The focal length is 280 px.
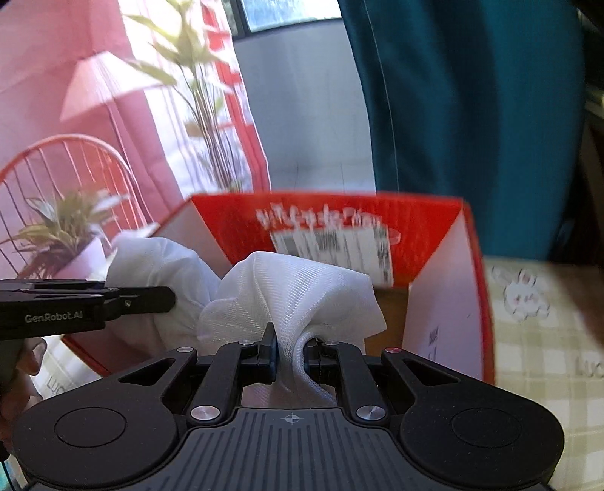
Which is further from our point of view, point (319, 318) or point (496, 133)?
point (496, 133)

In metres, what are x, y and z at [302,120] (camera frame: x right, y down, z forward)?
(0.094, -0.952, 1.700)

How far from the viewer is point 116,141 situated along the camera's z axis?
489 mm

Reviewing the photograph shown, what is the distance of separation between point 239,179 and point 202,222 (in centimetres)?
59.0

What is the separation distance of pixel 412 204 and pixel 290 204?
4.60 inches

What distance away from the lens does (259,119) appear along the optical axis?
173.5 cm

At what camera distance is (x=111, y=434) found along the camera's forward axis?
0.042 meters

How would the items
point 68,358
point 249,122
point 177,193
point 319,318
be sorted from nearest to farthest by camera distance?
point 319,318 < point 68,358 < point 177,193 < point 249,122

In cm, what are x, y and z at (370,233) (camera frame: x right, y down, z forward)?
(7.7, -2.9, 26.0)

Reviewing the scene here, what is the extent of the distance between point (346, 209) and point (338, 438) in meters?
0.227

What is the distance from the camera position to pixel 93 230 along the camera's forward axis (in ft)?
1.604

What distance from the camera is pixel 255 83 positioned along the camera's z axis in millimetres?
1568

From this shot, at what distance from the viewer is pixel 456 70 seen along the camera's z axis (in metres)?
0.201

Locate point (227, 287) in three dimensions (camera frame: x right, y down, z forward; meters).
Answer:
(-0.034, 0.013, 0.154)

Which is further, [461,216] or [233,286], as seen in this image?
[461,216]

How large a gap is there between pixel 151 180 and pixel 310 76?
4.597ft

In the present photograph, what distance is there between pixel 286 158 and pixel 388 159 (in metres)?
1.704

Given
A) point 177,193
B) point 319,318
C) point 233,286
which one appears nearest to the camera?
point 319,318

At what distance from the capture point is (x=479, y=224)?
31.4 cm

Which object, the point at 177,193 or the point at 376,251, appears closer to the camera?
the point at 376,251

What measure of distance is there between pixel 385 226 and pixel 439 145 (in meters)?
0.140

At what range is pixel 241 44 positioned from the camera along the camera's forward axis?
1.391 meters

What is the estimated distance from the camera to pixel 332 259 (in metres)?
0.298
